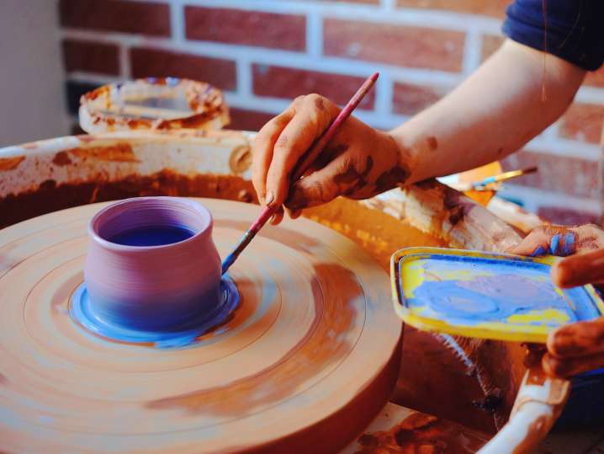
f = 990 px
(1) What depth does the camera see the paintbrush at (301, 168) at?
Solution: 77.0 centimetres
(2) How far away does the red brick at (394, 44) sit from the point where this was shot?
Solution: 140.5 centimetres
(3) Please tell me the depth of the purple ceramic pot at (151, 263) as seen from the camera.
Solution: 69.2 centimetres
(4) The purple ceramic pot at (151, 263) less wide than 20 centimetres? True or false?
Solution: true
